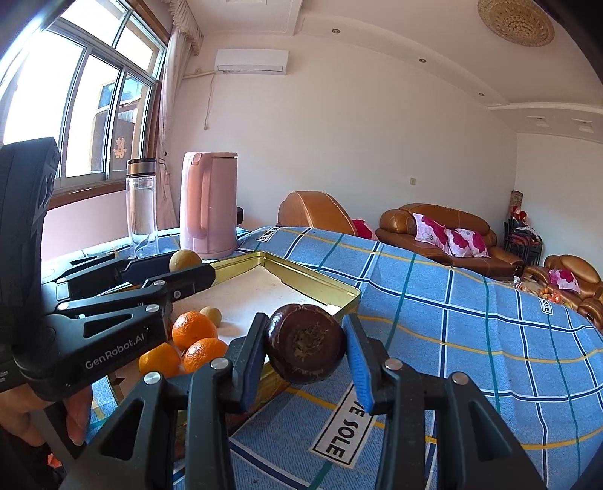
Operator: Compute the depth difference, the point at 415,135 minus the point at 236,248. Report lengths in m. Tell me briefly.
Robot: I'd say 1.86 m.
Operator: Tell me the distance from the viewpoint to the point at 501,274. Report lengths in m. Tell me briefly.
Robot: 2.04 m from the camera.
Operator: I'd like the distance from the camera to the point at 218,113. Report lengths in m. Tell me briefly.
Robot: The depth is 2.04 m.
Operator: What is the direct line distance between the point at 501,274 and the point at 218,113 in m? Tell me briefly.
Robot: It's about 3.78 m.
Operator: whether the point at 362,68 is farther from the viewer than the point at 164,313
Robot: yep
Operator: what depth is the point at 495,224 at
Report lengths in m. Tell me briefly.
Robot: It's about 2.93 m away.
